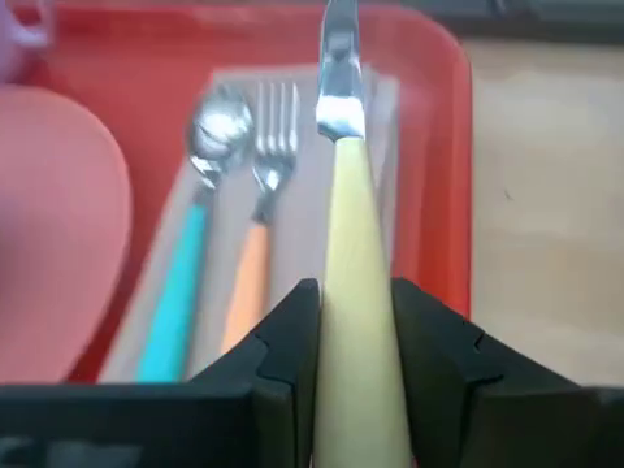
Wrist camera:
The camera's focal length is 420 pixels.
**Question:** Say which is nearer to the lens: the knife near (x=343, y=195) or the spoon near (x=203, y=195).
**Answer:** knife

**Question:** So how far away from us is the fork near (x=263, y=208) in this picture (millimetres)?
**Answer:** 228

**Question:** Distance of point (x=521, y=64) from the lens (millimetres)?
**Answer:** 272

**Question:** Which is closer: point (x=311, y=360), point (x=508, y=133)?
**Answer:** point (x=311, y=360)

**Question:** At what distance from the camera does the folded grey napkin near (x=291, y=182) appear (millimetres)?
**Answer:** 233

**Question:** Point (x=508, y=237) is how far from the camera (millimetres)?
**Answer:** 218

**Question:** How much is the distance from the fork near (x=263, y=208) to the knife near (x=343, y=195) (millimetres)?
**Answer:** 119

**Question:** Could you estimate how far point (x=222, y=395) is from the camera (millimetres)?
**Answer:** 34

